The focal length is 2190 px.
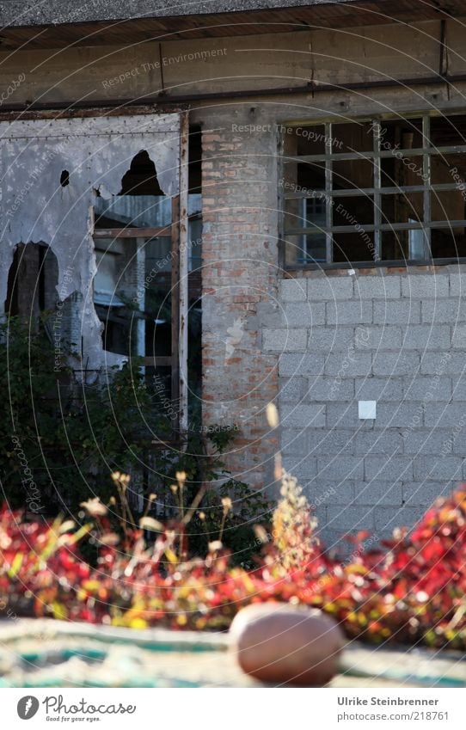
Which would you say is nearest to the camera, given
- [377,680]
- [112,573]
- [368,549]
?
[377,680]

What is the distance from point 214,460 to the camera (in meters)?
19.3

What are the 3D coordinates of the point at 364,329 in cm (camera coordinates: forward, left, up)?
(1909, -114, 31)

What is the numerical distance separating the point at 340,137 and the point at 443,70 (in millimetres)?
3351

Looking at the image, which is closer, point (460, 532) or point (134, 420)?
point (460, 532)

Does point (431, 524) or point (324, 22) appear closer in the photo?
point (431, 524)

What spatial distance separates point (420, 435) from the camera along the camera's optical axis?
61.3 feet

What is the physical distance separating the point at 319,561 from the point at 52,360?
5696mm

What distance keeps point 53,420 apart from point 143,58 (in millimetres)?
3527

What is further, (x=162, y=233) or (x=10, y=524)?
(x=162, y=233)

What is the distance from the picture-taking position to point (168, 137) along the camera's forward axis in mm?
20047

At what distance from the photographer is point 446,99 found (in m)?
19.0

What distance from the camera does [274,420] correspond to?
19391mm

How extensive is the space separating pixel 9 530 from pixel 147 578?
179cm

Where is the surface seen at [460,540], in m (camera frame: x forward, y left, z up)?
(13.15, -1.36, -1.05)

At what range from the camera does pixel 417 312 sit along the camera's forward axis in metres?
18.9

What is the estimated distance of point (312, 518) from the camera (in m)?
18.5

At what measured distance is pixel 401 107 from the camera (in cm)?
1914

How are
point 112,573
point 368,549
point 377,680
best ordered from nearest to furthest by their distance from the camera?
1. point 377,680
2. point 112,573
3. point 368,549

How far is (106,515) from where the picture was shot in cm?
1833

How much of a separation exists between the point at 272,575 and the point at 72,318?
734 cm

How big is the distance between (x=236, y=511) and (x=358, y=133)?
4.92 meters

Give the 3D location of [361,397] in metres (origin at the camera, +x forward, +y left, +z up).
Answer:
(19.02, -1.12, -0.28)
